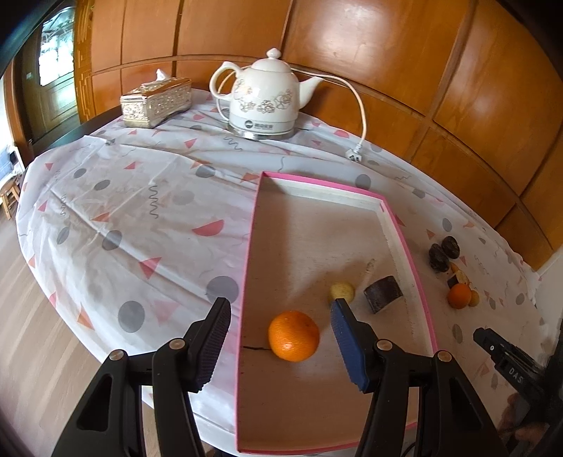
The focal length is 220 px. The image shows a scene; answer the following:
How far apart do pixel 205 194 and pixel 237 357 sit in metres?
0.21

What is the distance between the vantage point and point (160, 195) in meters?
0.26

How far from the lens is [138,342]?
14.6 centimetres

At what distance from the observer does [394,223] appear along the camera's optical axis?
26.6 cm

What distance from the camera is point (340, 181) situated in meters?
0.35

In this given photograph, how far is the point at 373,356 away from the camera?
6.9 centimetres

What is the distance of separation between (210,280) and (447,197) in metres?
0.56

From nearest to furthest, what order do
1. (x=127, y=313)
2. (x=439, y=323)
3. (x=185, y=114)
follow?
(x=127, y=313) < (x=439, y=323) < (x=185, y=114)

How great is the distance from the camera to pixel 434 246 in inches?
10.92

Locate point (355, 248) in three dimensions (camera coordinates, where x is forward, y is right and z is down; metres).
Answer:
(0.257, 0.093, 0.004)

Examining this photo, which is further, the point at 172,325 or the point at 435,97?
the point at 435,97

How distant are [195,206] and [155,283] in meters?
0.12

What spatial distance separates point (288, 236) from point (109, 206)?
0.25 metres

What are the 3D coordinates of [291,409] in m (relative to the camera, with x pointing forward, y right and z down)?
(0.136, 0.009, 0.131)

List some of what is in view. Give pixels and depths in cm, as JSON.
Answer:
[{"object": "small yellowish fruit", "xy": [342, 290], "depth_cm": 18.9}, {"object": "table", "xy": [116, 218], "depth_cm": 21.9}, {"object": "pink-rimmed tray", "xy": [316, 240], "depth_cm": 25.2}, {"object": "white floral kettle", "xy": [262, 97], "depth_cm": 33.5}, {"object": "tissue box", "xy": [157, 102], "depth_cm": 36.3}]

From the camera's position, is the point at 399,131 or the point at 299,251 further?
the point at 399,131

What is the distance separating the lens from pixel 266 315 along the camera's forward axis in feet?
0.61

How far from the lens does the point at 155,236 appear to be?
0.707ft
